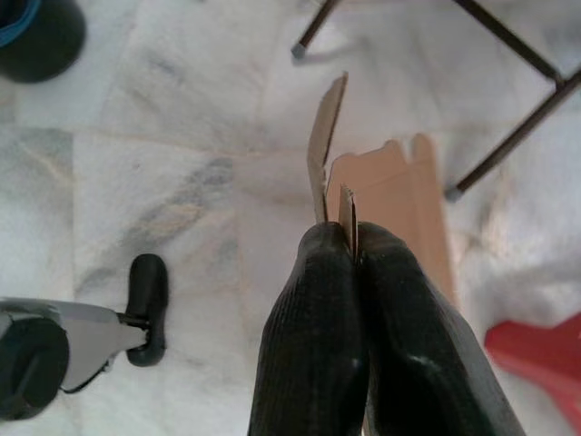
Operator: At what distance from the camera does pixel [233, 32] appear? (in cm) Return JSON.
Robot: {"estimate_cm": 75.6}
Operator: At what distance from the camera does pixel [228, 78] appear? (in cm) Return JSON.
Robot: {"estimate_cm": 74.0}
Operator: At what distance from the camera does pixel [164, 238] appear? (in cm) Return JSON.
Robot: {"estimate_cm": 69.4}
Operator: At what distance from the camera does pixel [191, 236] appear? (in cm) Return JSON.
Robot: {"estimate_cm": 69.2}
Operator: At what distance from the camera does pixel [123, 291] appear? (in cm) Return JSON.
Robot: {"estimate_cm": 68.5}
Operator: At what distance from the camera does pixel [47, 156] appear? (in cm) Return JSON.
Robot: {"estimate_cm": 74.3}
